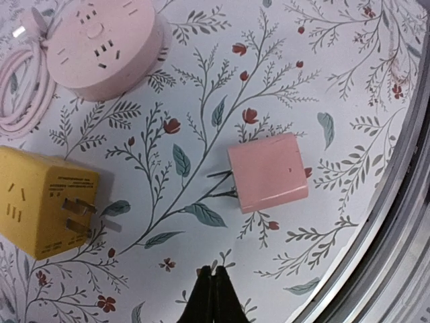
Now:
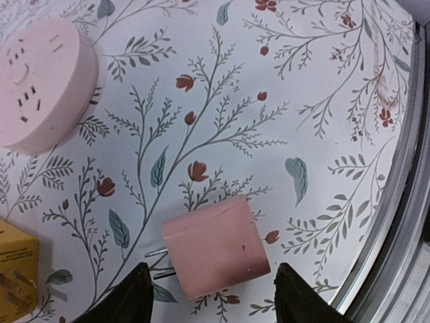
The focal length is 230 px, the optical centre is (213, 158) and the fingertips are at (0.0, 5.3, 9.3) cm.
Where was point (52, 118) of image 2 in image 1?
[131, 66]
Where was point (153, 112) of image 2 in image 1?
[214, 69]
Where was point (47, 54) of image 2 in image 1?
[122, 16]
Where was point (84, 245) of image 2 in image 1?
[146, 176]
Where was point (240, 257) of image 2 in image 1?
[287, 177]
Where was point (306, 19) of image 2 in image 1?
[334, 8]
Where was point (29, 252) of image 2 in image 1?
[91, 183]
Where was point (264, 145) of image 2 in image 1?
[301, 101]
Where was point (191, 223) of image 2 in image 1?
[251, 147]
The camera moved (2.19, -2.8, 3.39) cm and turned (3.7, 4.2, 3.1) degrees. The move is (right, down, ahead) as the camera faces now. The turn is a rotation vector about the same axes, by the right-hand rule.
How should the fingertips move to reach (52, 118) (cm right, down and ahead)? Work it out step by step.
Same point in image 1: (131, 66)
Lens distortion: too large to triangulate
Estimated depth ≈ 11.0 cm
Right of the camera ≈ -9.3 cm
Down from the camera ≈ -2.3 cm
Offset = (right, down, depth) − fingertips = (-9.3, -2.3, 11.0) − (0.0, 5.3, 9.3) = (-9.3, -7.6, 1.7) cm
Between the fingers? no
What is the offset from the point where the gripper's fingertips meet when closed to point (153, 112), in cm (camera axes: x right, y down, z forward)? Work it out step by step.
Same point in image 1: (214, 69)
Lens distortion: small
With the camera's turn undone = (214, 69) rotated by (-3.7, -4.2, -3.1) degrees = (193, 86)
Shift in x = 193 − 153 = 40 px
Pixels from centre = 193 − 213 = -20 px
Depth = (focal length × move right − pixels from centre × move ahead) ÷ shift = (230 × 2.19 − (-20) × 3.39) ÷ 40 = (503.7 − (-67.8)) ÷ 40 = 571.5 ÷ 40 = 14.3 cm
Right of the camera ≈ -3.9 cm
Down from the camera ≈ -2.9 cm
Offset = (right, down, depth) − fingertips = (-3.9, -2.9, 14.3) − (0.0, 5.3, 9.3) = (-3.9, -8.2, 5.0) cm
Between the fingers? no
